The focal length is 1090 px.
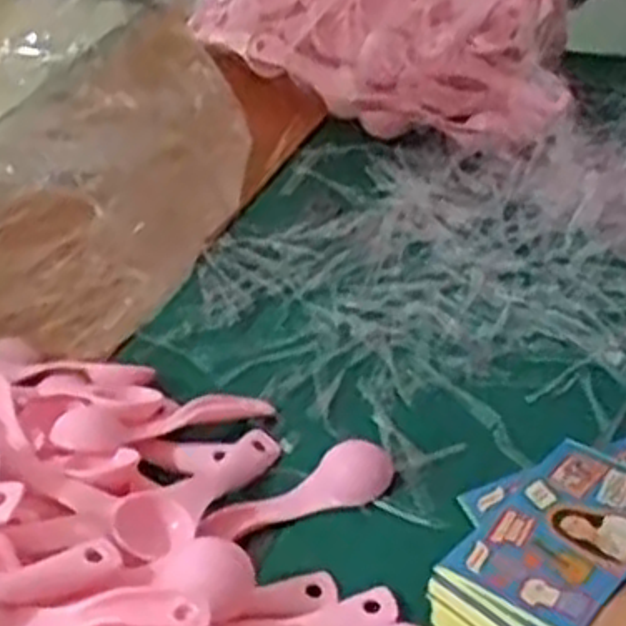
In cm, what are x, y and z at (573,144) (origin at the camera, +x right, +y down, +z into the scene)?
(16.5, -10.7, 70.0)

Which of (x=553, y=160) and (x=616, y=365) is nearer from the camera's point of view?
(x=616, y=365)

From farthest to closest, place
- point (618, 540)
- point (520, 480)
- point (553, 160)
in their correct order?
1. point (553, 160)
2. point (520, 480)
3. point (618, 540)

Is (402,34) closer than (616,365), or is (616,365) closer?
(616,365)

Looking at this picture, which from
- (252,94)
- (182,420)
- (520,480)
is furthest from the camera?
(252,94)

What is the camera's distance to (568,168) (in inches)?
27.13

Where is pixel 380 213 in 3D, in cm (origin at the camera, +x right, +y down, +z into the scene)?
(4.2, -6.2, 68.5)

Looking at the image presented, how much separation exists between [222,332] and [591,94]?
0.332 meters

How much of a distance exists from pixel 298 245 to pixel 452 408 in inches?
6.87

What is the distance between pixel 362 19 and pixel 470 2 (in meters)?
0.078

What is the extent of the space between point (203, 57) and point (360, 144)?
161mm

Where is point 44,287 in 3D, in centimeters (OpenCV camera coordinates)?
(-16.5, -1.6, 67.1)

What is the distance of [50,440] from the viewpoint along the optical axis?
525 millimetres

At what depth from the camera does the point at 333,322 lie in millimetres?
623

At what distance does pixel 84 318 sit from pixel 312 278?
137mm

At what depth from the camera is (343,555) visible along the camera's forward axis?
1.621 feet

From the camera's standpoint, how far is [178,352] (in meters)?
0.617

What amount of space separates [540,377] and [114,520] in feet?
0.765

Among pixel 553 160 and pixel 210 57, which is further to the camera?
pixel 210 57

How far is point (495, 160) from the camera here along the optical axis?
0.718 metres

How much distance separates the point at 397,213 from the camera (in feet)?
2.249

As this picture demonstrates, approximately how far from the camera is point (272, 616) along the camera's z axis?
0.453 meters

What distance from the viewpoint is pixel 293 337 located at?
2.039ft
